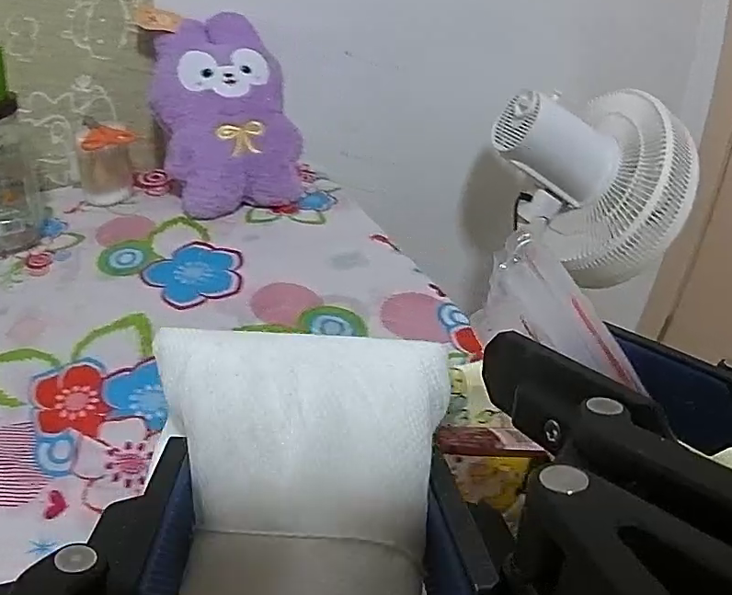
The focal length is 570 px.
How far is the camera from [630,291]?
1240 mm

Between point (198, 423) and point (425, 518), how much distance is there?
0.160 ft

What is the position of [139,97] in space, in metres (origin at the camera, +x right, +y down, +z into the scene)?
(-0.246, -0.225, 0.564)

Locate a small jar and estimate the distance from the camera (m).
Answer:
[103, 165], 0.507 m

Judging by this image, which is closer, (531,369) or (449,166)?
(531,369)

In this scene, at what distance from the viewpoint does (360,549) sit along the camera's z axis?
9.8cm

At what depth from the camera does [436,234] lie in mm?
884

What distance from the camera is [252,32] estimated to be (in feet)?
1.816

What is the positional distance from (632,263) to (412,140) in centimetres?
34.0

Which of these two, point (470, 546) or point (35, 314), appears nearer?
point (470, 546)

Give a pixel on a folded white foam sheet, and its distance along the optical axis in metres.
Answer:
[307,447], 0.105 metres

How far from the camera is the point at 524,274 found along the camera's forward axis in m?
0.137

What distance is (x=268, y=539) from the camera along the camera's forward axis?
98 millimetres

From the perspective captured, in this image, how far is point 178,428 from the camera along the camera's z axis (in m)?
0.110

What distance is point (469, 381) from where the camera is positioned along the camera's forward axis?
0.229m

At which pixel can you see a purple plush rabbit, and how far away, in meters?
(227, 123), 0.501 meters

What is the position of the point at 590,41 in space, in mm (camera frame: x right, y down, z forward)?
(379, -415, 812)

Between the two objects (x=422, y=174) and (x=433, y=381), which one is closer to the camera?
(x=433, y=381)

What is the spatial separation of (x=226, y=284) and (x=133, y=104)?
286 mm

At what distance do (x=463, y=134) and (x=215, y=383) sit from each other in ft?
2.475
